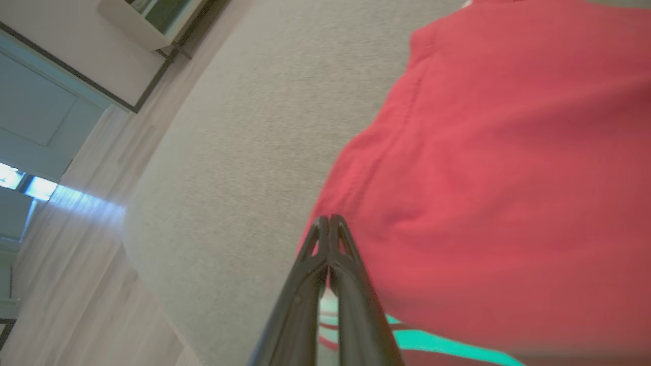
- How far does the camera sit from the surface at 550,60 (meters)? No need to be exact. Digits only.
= 0.09
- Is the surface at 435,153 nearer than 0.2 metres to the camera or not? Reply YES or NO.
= YES
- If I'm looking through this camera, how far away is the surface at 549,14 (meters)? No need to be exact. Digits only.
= 0.10
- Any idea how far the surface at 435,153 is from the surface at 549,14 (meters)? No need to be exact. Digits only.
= 0.07
